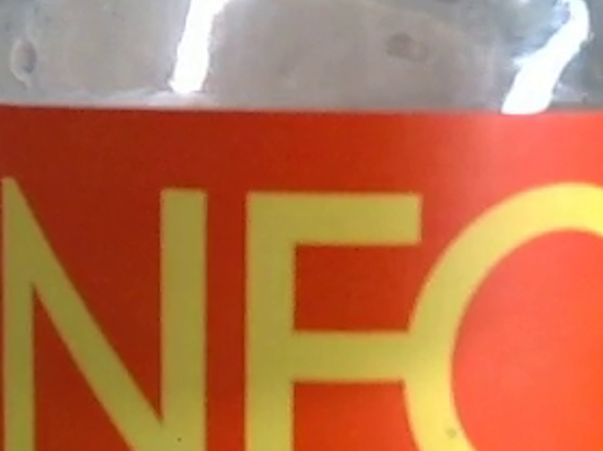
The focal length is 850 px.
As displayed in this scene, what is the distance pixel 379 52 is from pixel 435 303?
0.02 m

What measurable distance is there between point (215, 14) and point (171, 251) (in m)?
0.02

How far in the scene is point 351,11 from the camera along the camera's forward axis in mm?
64

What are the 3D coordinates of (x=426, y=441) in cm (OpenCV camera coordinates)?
(0.7, 1.2, 4.9)

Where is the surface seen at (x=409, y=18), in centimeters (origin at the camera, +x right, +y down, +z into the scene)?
(0.8, -1.6, 6.5)

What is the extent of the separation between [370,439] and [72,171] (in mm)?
23

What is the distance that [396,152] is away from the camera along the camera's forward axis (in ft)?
0.15

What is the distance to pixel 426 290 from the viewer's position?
4.8 cm

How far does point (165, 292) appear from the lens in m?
0.05

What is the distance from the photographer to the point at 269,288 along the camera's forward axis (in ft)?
0.16

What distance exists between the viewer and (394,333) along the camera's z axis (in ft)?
0.16

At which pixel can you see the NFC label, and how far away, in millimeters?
(318, 337), 48 millimeters

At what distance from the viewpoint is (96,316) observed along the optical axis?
50 millimetres

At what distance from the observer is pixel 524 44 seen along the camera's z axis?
2.61 inches
